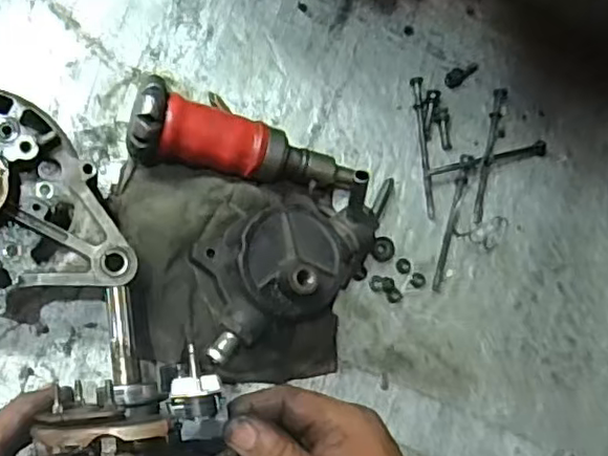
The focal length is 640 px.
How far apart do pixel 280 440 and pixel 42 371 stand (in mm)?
164

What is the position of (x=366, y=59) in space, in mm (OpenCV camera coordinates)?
(41, -121, 498)

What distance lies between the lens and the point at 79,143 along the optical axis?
0.418 meters

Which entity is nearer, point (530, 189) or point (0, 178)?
point (0, 178)

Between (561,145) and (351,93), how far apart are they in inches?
6.69

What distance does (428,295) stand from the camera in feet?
1.592

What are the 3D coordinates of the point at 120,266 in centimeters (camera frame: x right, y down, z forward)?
(-10.4, 2.2, 35.0)

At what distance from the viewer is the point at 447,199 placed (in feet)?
1.635

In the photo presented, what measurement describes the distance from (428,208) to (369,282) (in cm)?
7.2

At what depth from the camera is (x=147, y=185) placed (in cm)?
42.4

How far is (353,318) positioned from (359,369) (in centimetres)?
3.6

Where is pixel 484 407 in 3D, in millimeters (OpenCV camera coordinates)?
(127, 131, 487)

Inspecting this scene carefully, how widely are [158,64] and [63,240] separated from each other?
0.160 metres

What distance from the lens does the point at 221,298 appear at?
41.6 centimetres

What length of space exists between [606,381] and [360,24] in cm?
32.3

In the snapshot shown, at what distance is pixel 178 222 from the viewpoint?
0.419 metres

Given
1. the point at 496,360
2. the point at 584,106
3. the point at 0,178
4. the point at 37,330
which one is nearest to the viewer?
the point at 0,178

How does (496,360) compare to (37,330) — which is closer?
(37,330)

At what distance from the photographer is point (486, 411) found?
1.597 ft

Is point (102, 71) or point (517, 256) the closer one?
point (102, 71)

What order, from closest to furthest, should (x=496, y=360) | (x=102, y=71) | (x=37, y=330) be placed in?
(x=37, y=330)
(x=102, y=71)
(x=496, y=360)

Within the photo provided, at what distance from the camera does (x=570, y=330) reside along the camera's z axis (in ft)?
1.707

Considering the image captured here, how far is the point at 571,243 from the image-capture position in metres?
0.531
